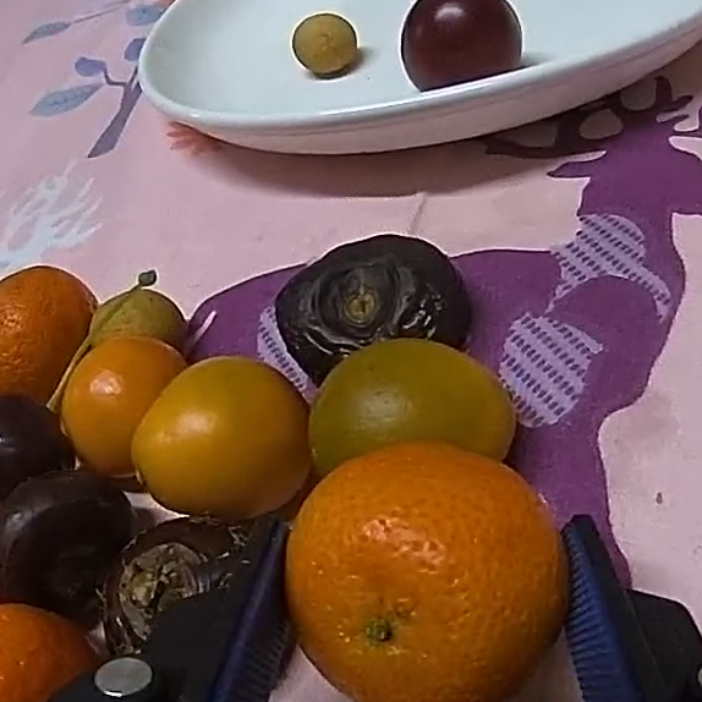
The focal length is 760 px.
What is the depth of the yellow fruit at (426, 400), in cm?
15.0
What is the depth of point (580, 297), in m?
0.185
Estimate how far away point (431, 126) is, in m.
0.206
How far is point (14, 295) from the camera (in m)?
0.190
